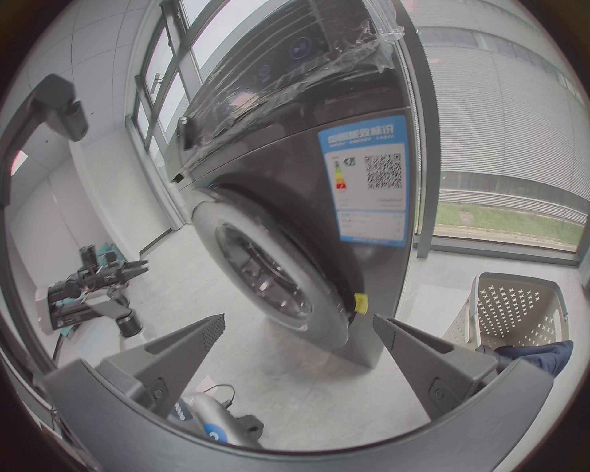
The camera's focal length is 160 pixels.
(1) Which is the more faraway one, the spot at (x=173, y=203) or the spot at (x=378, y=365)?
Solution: spot at (x=173, y=203)
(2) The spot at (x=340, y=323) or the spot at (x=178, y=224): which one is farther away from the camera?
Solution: spot at (x=178, y=224)
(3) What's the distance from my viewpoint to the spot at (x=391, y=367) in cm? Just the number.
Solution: 41.9
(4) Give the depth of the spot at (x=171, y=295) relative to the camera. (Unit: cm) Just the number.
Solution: 118.8
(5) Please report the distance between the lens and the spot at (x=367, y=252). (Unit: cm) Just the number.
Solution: 16.0
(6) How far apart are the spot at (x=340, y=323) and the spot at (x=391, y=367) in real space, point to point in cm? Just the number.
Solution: 50.1
